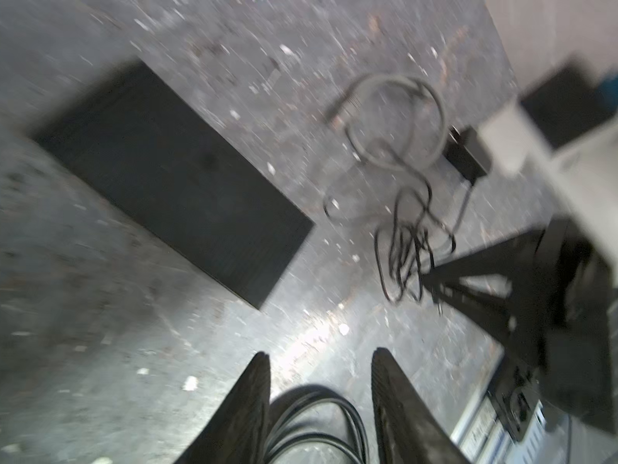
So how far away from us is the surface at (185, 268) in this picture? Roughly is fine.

17 cm

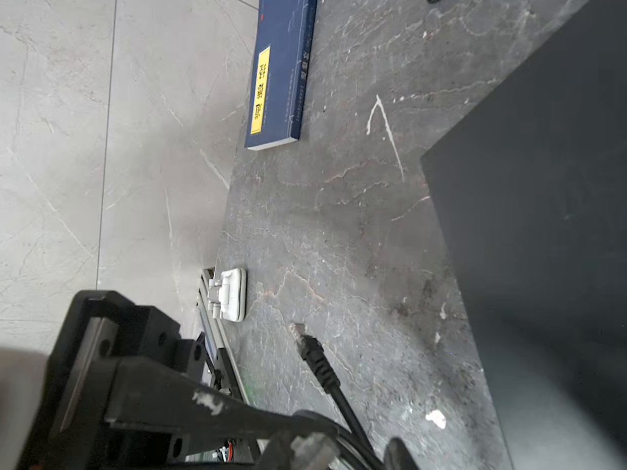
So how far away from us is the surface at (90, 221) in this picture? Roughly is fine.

59 cm

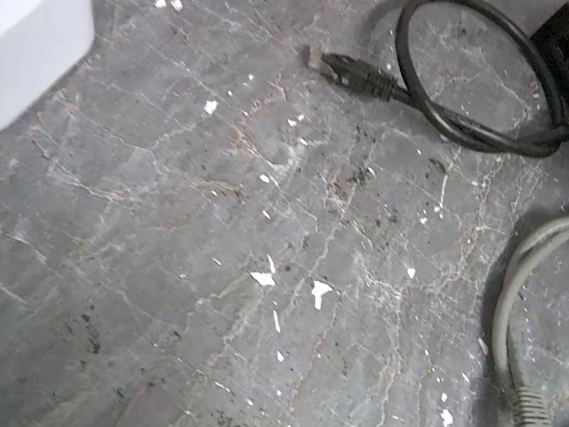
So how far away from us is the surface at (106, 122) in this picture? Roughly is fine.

20 cm

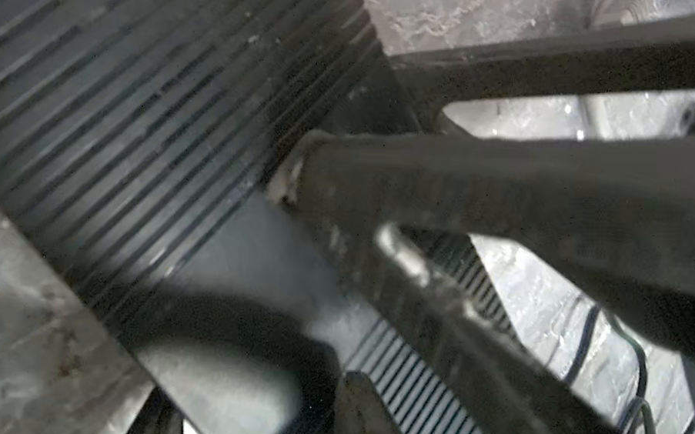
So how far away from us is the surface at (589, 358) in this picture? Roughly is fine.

24 cm

